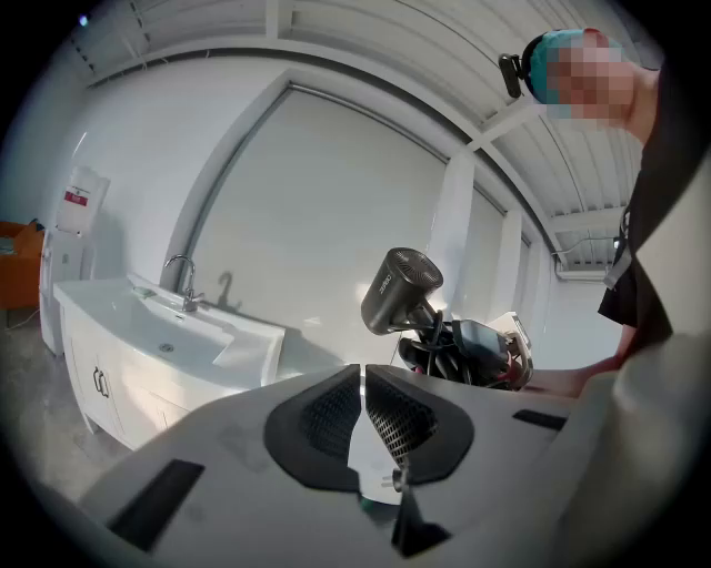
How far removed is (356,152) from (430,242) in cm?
84.4

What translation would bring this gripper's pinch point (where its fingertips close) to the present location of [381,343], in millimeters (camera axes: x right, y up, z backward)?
(158, -354, -968)

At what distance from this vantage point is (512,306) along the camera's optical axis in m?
1.253

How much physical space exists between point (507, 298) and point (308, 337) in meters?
1.791

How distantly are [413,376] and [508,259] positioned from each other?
6.627 ft

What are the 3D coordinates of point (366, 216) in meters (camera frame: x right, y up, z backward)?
(0.059, 0.423, -1.030)

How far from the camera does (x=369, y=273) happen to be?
1.040 meters

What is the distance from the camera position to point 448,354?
14.1cm

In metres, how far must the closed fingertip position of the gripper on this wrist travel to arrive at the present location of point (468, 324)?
0.092

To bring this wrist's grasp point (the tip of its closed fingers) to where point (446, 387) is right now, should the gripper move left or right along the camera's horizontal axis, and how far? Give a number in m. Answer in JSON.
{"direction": "right", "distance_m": 0.037}

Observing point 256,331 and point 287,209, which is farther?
point 287,209

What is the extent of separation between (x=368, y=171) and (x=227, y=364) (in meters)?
1.291

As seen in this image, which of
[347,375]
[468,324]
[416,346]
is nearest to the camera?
[347,375]

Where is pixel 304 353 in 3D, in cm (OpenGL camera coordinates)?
(-30.6, -41.9, -92.4)

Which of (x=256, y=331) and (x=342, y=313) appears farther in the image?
(x=342, y=313)

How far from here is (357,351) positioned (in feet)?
3.361

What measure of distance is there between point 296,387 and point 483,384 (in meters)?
0.175

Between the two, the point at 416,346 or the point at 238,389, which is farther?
the point at 238,389

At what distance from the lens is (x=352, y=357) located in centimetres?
101.5

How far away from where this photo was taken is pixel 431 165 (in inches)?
47.28

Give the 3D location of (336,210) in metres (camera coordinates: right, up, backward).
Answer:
(-0.127, 0.443, -0.970)

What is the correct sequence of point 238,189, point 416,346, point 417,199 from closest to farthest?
point 416,346 → point 238,189 → point 417,199

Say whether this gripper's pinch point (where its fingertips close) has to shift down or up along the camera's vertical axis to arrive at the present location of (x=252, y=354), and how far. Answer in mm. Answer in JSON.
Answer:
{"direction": "down", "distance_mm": 215}

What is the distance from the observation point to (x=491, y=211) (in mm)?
1415

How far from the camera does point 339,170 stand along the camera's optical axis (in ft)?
3.181

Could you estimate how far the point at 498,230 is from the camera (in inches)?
56.91

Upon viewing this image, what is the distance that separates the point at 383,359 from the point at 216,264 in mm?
1197
